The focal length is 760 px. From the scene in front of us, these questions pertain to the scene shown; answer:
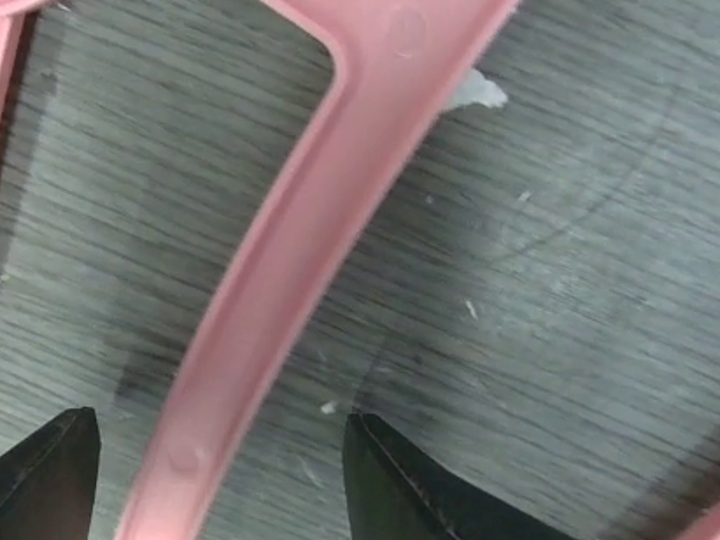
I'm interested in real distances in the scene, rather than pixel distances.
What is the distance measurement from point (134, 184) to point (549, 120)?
7.1cm

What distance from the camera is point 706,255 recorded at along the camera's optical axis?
5.40 inches

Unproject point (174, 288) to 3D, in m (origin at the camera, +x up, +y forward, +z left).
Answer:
(-0.003, 0.141, 0.035)

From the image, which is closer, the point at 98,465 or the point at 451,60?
the point at 451,60

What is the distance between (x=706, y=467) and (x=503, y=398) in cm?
3.9

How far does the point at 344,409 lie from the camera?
0.485 ft

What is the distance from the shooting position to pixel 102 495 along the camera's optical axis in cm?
15.6

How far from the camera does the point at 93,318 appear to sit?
0.14 metres

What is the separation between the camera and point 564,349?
0.469ft

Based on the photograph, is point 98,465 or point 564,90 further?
point 98,465

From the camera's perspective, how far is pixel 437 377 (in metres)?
0.14

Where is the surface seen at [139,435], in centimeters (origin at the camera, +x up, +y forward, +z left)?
(-3.4, 15.1, 4.6)

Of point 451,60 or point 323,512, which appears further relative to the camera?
point 323,512

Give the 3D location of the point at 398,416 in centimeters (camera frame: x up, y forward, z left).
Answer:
(-2.8, 14.8, -0.7)

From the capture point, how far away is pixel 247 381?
141mm

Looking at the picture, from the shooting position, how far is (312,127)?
128 millimetres

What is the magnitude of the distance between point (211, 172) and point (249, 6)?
28mm

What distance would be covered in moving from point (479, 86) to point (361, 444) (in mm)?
61

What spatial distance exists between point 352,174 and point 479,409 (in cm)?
5.2

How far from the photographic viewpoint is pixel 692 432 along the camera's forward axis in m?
0.15

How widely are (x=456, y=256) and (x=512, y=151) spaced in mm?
20
